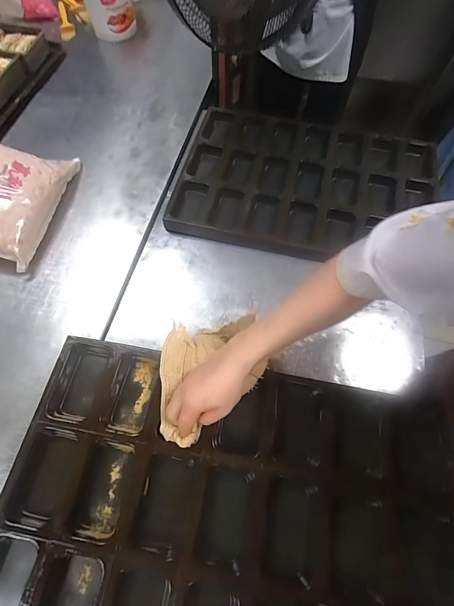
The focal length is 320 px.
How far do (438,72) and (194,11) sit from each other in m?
1.313

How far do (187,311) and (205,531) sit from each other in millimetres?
361

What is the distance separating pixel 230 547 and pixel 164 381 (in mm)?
237

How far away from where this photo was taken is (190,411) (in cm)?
41.6

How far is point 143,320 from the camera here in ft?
2.065

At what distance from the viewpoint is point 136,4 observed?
1020mm

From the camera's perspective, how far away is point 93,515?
17.08 inches

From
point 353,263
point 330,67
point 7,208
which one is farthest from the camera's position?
point 330,67

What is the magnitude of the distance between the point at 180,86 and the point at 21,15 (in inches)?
21.89

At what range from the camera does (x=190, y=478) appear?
462mm

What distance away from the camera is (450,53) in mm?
1276

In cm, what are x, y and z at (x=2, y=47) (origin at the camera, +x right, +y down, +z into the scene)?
(-61.9, -70.4, 87.4)

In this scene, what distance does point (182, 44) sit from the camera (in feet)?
3.796

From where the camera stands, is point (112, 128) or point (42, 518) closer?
point (42, 518)

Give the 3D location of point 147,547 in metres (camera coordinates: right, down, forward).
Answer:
(-0.102, 0.312, 0.405)

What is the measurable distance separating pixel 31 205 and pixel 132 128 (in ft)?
1.240

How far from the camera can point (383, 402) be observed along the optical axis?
1.599 ft

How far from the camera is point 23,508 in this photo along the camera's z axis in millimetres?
420

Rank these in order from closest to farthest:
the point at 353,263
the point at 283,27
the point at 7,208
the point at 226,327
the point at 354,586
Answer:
the point at 353,263 → the point at 354,586 → the point at 226,327 → the point at 7,208 → the point at 283,27

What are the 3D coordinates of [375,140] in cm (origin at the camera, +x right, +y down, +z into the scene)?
(39.7, -43.3, 84.4)

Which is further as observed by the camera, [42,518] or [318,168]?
[318,168]

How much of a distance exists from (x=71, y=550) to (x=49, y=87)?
1121 mm

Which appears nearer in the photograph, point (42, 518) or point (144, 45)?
point (42, 518)
